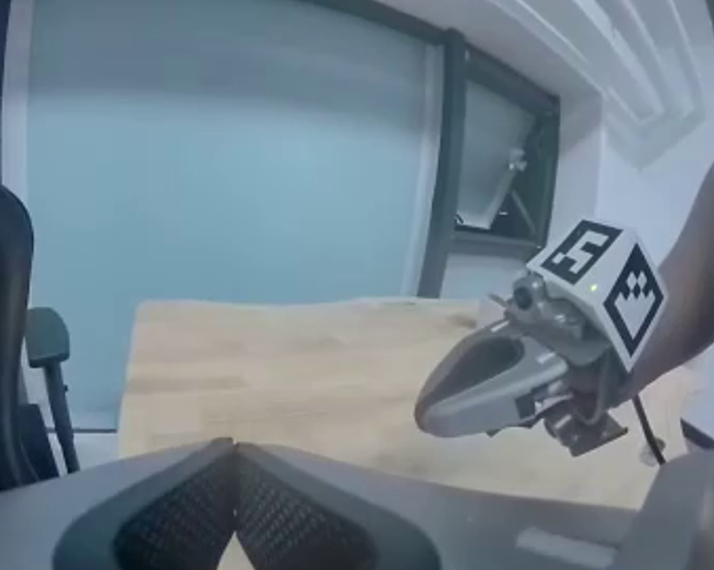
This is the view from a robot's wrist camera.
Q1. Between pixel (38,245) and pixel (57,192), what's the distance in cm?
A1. 19.6

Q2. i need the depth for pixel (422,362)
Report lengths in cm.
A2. 61.1

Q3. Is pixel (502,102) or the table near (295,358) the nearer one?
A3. table near (295,358)

